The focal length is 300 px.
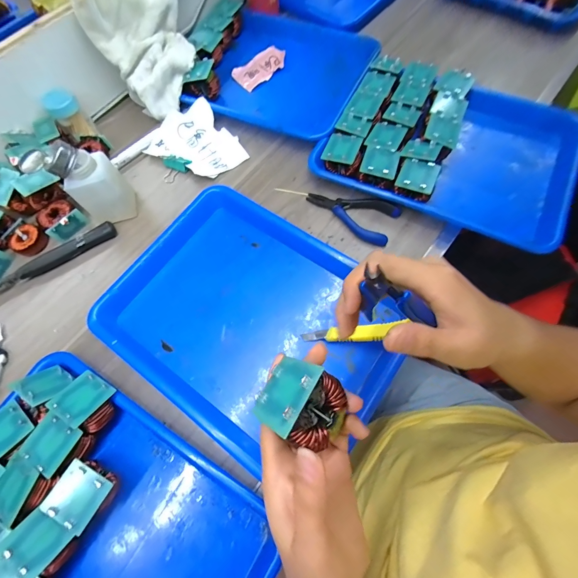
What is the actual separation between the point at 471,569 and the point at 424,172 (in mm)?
385

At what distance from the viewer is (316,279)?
38.8cm

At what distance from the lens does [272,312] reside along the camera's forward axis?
15.11 inches

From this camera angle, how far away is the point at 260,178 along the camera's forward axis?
458 millimetres

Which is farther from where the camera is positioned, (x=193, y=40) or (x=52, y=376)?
(x=193, y=40)

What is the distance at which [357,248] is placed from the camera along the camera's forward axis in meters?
0.408

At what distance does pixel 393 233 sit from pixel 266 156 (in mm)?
227

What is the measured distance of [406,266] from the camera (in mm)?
173

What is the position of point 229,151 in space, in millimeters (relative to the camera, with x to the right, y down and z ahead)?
(-94, -218, 481)

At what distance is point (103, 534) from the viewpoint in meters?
0.306

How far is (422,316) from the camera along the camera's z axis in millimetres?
184

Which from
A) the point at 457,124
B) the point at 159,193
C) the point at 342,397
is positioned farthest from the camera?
the point at 159,193

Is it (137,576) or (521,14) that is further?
(521,14)

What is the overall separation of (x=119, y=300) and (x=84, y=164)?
0.173m

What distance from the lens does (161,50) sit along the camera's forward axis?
479mm

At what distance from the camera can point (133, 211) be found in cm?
44.5

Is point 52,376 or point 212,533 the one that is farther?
point 52,376

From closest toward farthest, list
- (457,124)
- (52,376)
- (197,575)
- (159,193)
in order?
(197,575)
(52,376)
(457,124)
(159,193)

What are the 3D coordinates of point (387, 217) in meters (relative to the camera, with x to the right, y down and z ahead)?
(0.136, -0.098, 0.420)

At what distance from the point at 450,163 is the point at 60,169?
521 millimetres

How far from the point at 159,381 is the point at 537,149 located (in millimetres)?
617

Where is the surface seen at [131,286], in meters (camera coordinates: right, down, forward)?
(-0.199, -0.003, 0.384)

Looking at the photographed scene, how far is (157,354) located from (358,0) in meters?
0.875
